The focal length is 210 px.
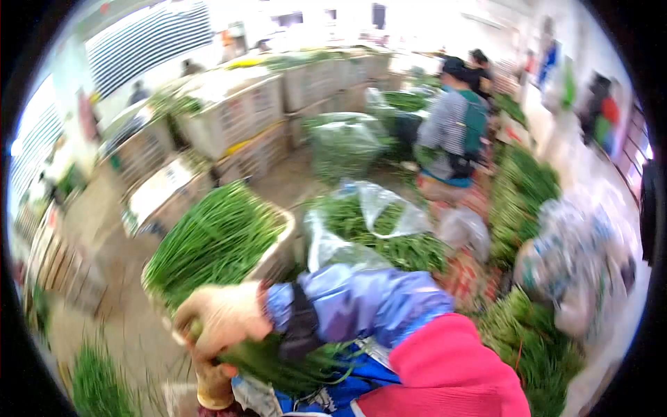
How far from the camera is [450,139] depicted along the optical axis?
106.7 cm

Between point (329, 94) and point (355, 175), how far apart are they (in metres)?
0.809

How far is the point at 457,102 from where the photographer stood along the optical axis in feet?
3.174

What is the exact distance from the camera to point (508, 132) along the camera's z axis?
221.9 centimetres

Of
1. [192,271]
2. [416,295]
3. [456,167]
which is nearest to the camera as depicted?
[416,295]

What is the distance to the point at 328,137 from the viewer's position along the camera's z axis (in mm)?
1295

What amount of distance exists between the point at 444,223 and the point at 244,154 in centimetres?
141.0

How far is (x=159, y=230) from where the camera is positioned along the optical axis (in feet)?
3.125

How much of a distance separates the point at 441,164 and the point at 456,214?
33.0 cm

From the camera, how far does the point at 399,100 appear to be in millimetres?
1521

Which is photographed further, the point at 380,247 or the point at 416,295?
the point at 380,247

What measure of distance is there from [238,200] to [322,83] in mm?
1374

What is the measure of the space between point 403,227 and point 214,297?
2.361 feet

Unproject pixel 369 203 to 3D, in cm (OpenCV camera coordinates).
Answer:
(14.3, -3.9, 82.3)

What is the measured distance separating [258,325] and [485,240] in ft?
4.374

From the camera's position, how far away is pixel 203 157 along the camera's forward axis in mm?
1181

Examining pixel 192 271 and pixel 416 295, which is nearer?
pixel 416 295

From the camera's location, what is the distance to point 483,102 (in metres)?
0.986

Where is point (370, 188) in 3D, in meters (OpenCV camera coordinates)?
(0.160, -0.104, 0.867)

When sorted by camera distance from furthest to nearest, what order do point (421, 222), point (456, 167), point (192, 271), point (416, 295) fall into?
1. point (456, 167)
2. point (421, 222)
3. point (192, 271)
4. point (416, 295)

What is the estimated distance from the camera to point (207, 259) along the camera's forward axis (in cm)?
68.4

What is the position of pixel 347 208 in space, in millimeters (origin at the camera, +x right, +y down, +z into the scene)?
(67, -25, 919)
